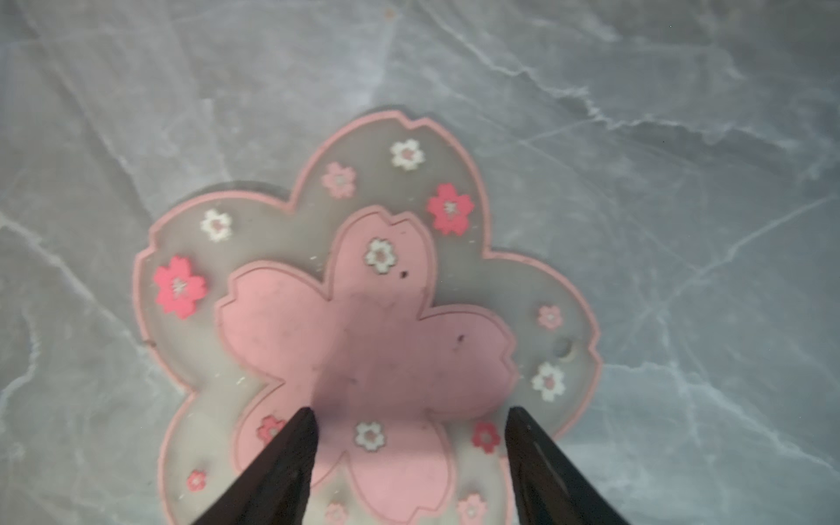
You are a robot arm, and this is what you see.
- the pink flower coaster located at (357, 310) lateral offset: left: 19 millimeters
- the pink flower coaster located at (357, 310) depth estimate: 101 millimeters
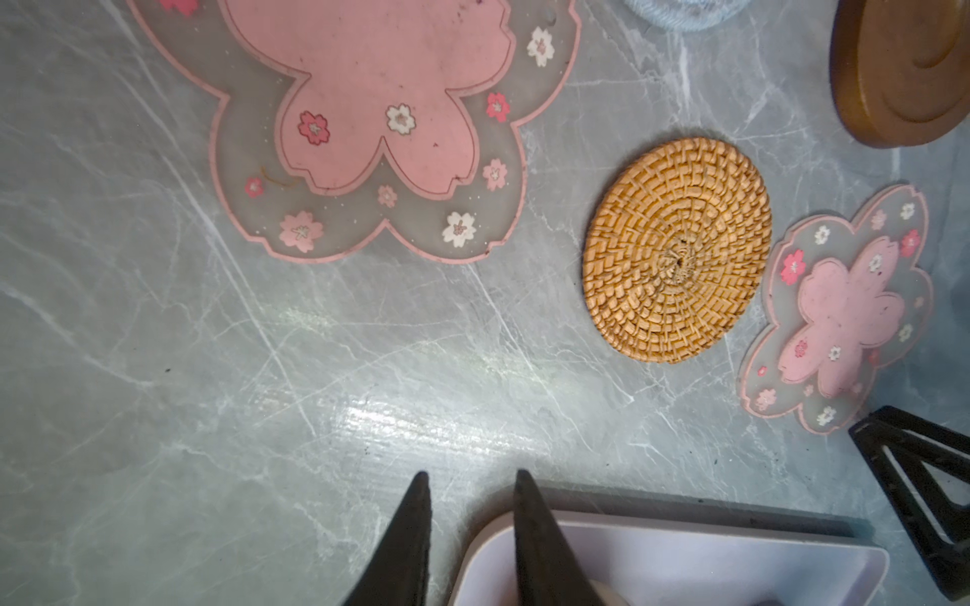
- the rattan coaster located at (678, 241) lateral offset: right: 102 millimeters
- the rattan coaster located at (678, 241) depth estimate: 169 millimeters
